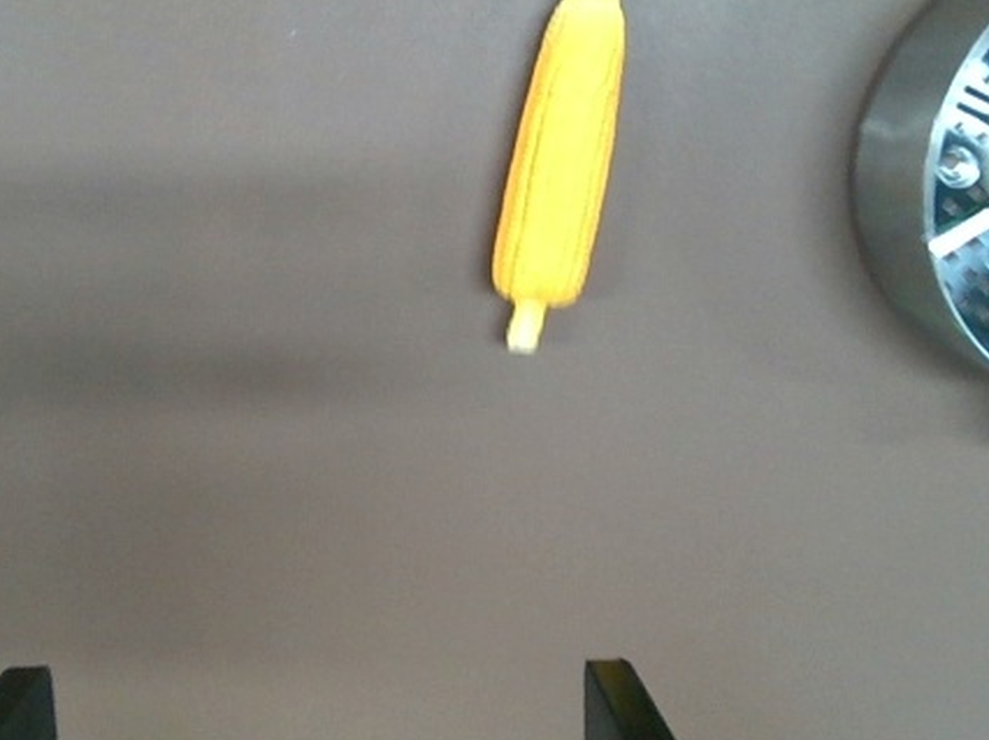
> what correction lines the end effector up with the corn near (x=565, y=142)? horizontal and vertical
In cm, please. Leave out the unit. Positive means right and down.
(10.3, -12.8)
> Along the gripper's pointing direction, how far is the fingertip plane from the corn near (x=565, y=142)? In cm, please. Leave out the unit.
29.2
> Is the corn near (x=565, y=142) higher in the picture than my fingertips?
yes
